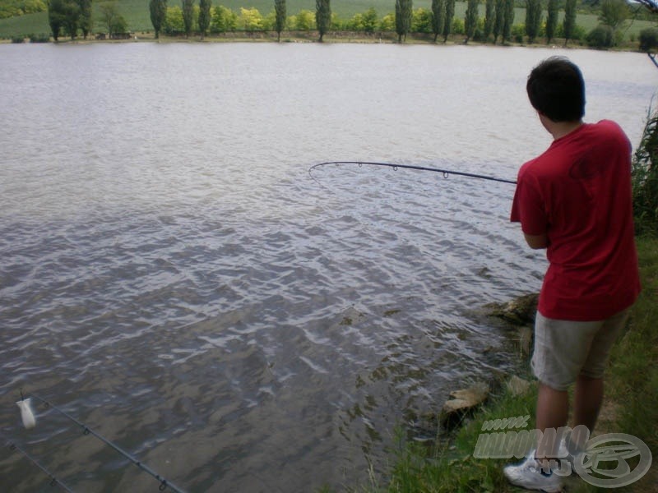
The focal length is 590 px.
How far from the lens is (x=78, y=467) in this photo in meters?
4.70

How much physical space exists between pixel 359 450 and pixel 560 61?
139 inches

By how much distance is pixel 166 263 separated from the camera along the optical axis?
29.4 ft

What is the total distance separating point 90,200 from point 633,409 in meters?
11.2

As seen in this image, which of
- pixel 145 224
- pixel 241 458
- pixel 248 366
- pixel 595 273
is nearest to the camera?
pixel 595 273

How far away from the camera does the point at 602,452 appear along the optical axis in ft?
10.5

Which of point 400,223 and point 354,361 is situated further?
point 400,223

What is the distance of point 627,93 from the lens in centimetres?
3391

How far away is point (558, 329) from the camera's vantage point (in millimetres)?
2867

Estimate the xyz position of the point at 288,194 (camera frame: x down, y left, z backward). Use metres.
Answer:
(-1.16, 0.90, -13.02)

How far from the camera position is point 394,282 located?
8.57 metres

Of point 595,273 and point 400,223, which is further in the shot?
point 400,223

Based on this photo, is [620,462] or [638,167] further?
[638,167]

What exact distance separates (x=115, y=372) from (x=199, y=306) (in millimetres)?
1698

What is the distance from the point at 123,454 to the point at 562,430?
10.1 feet

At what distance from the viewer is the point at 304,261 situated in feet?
30.2

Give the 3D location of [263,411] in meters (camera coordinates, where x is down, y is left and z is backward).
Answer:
(1.55, 0.62, -5.53)

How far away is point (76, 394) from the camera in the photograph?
18.6 feet

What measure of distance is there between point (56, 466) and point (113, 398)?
0.97 m

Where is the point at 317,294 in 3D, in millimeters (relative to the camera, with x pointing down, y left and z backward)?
(660, 164, -8062)

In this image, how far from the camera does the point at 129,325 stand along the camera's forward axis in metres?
7.05

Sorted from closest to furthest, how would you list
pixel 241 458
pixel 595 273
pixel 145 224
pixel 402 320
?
pixel 595 273
pixel 241 458
pixel 402 320
pixel 145 224

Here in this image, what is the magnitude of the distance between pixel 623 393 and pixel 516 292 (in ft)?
14.1
